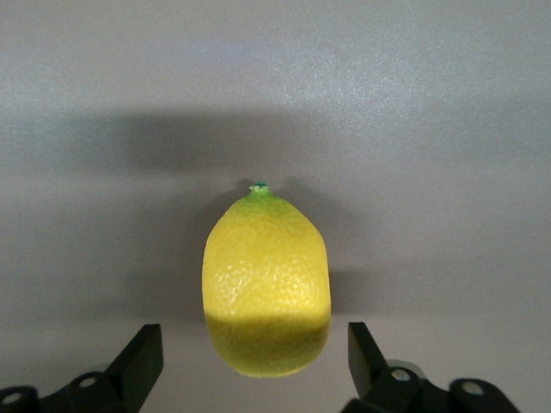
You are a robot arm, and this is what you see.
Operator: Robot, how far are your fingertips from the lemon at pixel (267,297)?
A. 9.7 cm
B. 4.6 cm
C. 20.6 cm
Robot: B
